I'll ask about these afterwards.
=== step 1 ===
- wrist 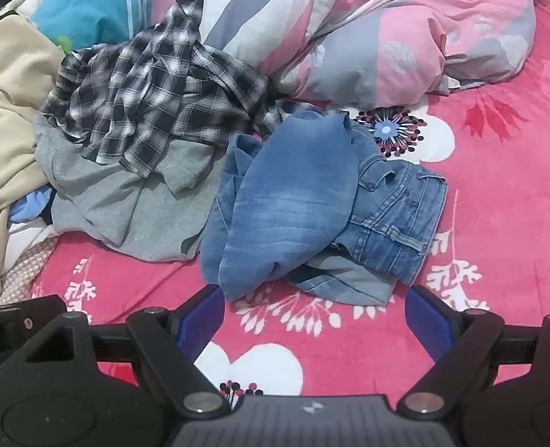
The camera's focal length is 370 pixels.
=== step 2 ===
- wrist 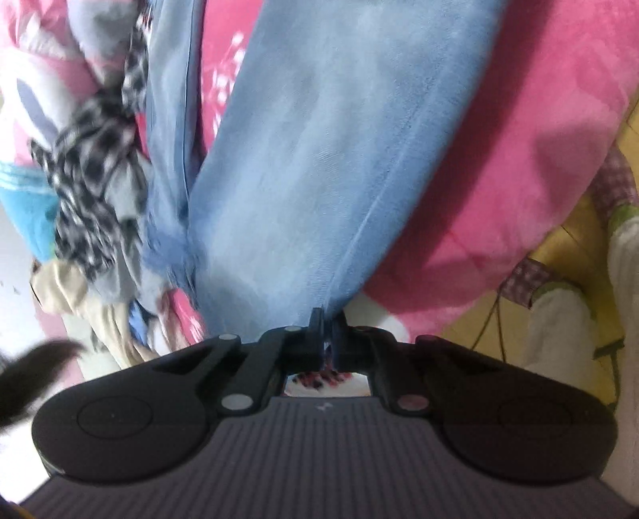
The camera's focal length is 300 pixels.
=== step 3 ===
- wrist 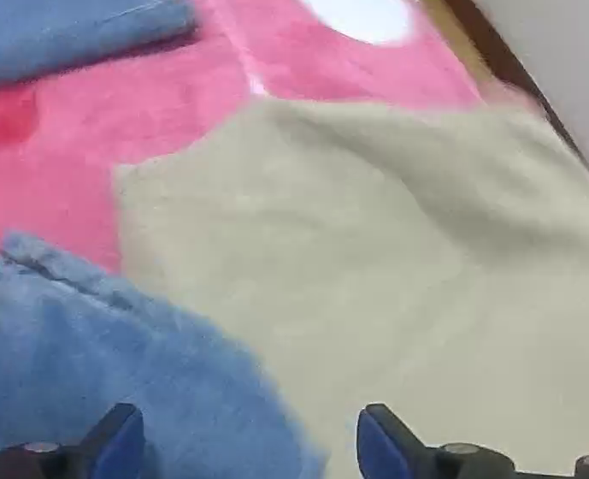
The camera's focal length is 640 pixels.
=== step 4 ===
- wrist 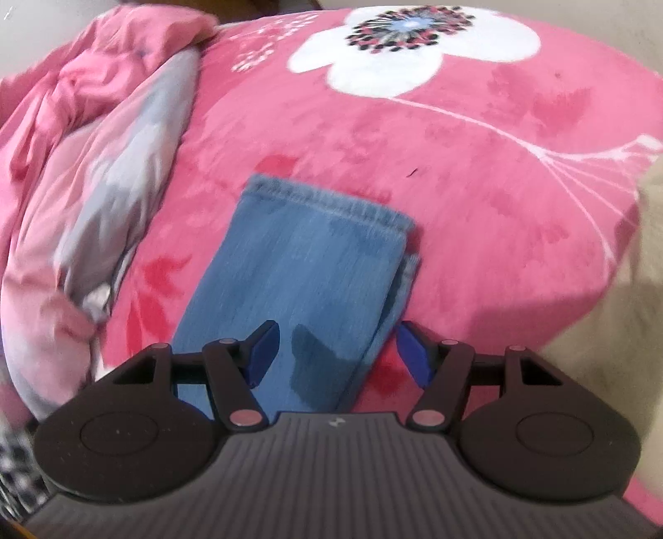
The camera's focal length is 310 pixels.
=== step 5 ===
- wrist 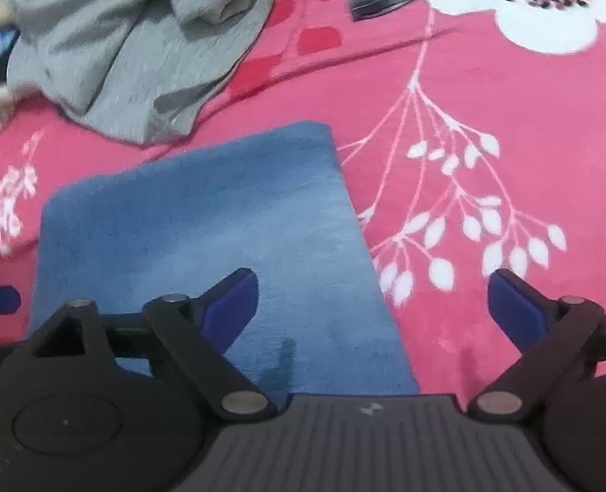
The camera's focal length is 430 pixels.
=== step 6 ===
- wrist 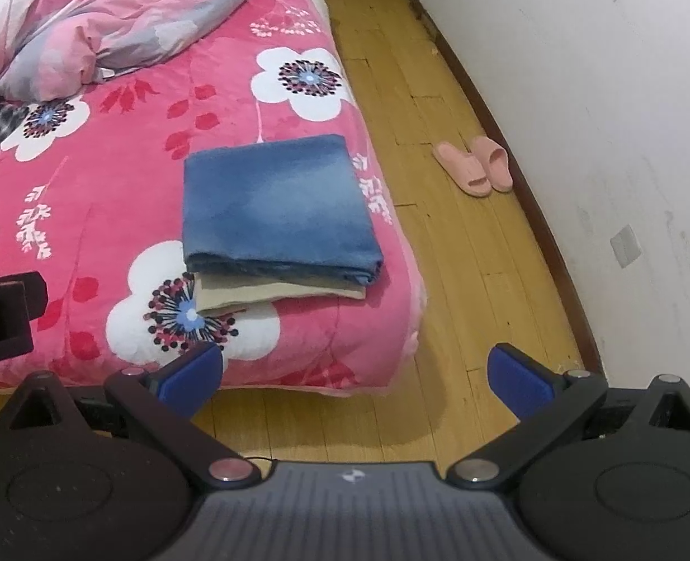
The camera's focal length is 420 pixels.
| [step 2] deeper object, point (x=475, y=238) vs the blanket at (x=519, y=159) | Point (x=475, y=238) |
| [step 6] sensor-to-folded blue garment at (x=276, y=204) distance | 50.7 centimeters |
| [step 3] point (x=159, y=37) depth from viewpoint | 42.8 centimeters |
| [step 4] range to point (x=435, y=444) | 5.0 centimeters |
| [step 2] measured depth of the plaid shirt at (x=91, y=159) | 39.4 centimeters |
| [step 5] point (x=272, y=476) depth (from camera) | 4.9 centimeters |
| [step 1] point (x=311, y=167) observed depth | 50.6 centimeters |
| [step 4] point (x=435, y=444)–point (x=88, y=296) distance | 39.8 centimeters |
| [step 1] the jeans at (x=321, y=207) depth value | 47.2 centimeters |
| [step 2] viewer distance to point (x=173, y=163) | 31.7 centimeters |
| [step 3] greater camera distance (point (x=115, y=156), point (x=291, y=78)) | Point (x=291, y=78) |
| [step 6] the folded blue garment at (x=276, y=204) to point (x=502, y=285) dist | 85.8 centimeters |
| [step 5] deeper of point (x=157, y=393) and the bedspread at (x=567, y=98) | The bedspread at (x=567, y=98) |
